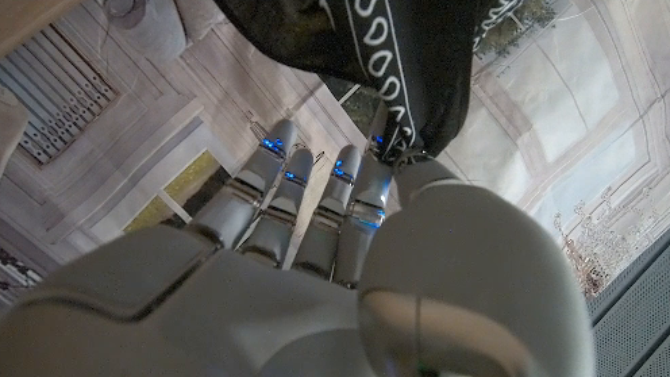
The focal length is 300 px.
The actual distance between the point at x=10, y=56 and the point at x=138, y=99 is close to 15.2 centimeters.
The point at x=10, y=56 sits 40.3 centimeters from the camera.
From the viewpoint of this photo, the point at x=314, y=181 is 45.9 centimeters away.
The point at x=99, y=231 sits 43.6 centimeters from the camera.
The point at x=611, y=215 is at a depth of 53.4 centimeters.
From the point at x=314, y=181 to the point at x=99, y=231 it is 31.3 centimeters.
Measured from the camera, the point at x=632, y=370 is 97.6 centimeters away.
